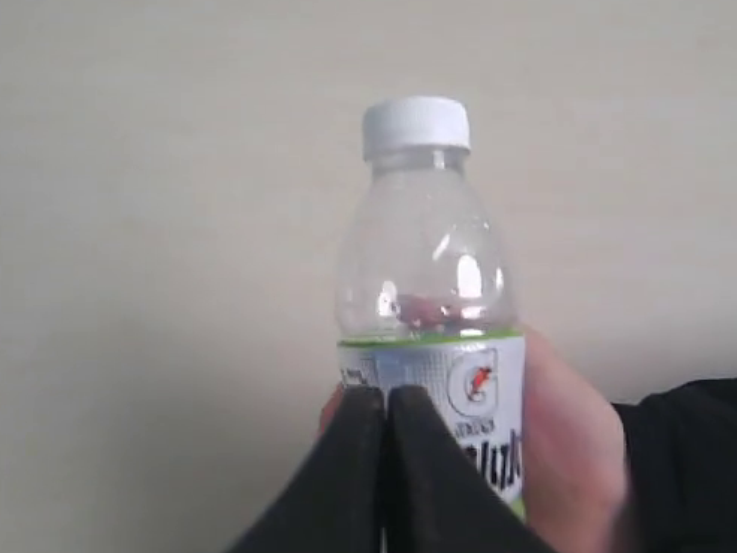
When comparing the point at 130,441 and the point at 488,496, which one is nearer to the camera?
the point at 488,496

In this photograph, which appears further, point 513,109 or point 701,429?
point 513,109

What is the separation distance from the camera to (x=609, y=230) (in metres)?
0.459

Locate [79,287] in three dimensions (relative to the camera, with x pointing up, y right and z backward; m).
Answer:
(-0.006, -0.176, -0.457)

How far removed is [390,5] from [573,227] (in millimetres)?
210

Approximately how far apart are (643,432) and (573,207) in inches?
8.51

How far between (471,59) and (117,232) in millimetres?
264

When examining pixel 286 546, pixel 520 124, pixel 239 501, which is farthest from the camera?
pixel 520 124

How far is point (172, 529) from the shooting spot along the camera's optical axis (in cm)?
40.8

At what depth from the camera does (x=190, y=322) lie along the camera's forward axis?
447 millimetres

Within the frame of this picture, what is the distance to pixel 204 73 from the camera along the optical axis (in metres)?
0.508

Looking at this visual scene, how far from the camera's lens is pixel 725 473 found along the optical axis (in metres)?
0.268

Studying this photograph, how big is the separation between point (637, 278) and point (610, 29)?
0.187m

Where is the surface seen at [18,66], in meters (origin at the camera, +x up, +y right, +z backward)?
(0.146, -0.243, -0.514)

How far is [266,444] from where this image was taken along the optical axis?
42.2 cm

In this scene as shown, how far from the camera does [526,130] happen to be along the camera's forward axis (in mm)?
485

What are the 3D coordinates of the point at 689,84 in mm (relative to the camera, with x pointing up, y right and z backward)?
(130, 218, -493)

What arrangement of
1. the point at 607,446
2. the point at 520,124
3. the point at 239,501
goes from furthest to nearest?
the point at 520,124, the point at 239,501, the point at 607,446

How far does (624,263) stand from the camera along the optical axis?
0.452m

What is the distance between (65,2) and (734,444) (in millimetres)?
510

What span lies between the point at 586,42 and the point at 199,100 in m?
0.272

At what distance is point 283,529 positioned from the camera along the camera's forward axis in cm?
7.8

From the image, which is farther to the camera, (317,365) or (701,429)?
(317,365)
